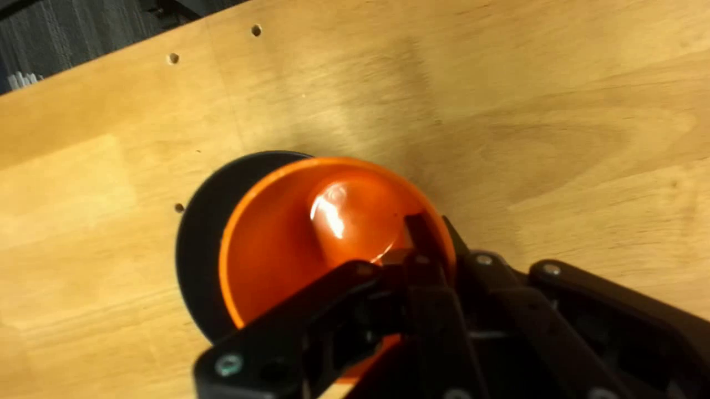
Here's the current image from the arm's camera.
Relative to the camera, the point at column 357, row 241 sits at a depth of 21 centimetres.
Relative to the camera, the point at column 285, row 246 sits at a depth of 19 centimetres.
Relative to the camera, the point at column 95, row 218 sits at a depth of 40 centimetres.
